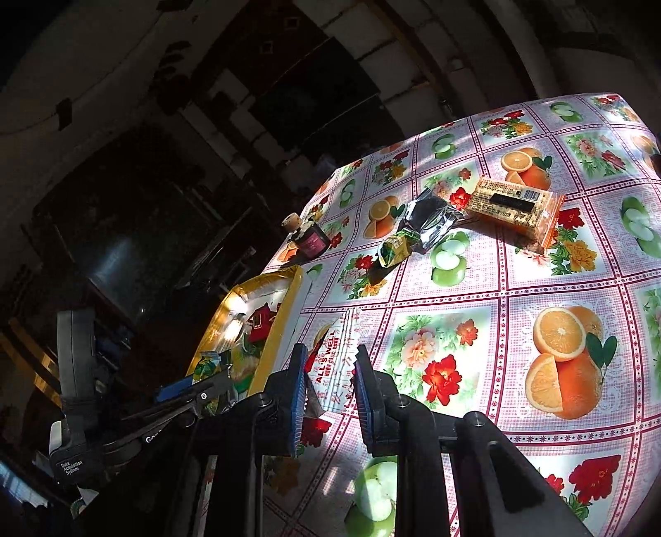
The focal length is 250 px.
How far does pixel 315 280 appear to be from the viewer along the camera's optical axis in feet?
1.39

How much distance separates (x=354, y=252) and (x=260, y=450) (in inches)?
14.19

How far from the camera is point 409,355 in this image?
0.22m

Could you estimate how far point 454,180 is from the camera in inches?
12.43

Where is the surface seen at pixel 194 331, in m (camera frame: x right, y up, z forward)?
(-1.638, -0.577, 2.813)

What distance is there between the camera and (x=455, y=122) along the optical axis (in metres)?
0.38

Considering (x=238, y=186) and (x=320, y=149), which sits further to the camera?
(x=238, y=186)

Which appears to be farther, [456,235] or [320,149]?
[320,149]

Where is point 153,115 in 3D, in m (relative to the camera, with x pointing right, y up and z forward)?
(-2.425, 2.383, 2.337)

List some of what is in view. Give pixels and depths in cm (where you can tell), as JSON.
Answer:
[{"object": "small green-yellow packet", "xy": [396, 247], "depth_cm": 30.1}, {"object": "orange cracker pack", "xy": [514, 204], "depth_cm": 20.8}, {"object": "silver foil bag", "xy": [432, 218], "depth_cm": 28.9}, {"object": "white-and-red sachet", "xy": [337, 364]}]

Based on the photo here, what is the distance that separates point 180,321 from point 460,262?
10.355 ft

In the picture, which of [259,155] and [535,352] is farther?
[259,155]

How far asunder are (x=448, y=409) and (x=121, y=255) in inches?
133.00

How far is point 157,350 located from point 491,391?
3143 mm

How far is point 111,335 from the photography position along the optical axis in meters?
2.03

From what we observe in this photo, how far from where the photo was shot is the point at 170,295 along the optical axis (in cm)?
268.1

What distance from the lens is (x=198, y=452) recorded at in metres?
0.06

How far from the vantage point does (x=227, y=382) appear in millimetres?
215
